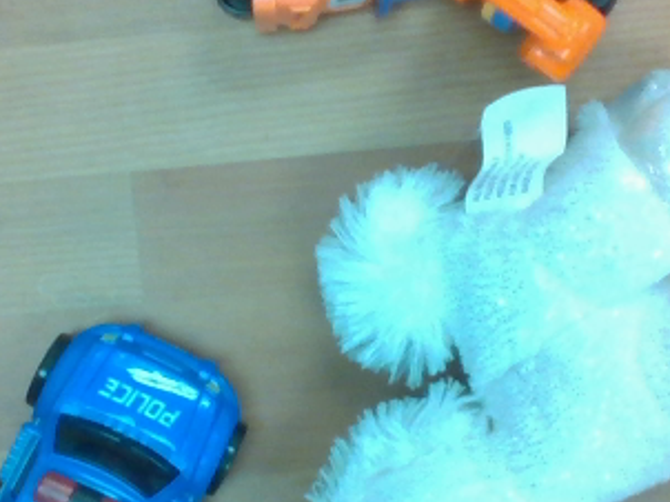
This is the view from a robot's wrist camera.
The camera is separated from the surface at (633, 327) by 36 centimetres.
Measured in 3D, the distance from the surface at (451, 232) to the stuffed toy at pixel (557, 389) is 5 centimetres.
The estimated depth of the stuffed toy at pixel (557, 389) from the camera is 36 centimetres.
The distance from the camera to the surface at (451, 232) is 38 centimetres.
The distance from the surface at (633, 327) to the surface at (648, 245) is 2 centimetres.
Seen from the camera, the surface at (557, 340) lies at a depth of 36 centimetres.
